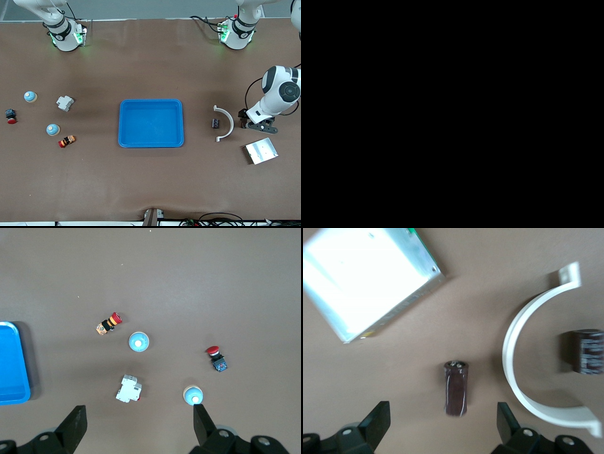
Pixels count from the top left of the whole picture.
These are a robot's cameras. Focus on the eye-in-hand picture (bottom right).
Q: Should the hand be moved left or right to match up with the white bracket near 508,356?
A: Right.
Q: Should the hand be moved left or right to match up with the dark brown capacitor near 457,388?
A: Right.
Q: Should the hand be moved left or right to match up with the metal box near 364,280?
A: Left.
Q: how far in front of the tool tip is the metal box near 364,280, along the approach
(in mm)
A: Roughly 31 millimetres ahead of the tips.
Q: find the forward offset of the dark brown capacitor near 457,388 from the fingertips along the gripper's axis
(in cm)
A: 5.1 centimetres in the pointing direction.
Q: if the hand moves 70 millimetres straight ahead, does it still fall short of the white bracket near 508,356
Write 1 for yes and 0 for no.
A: 0
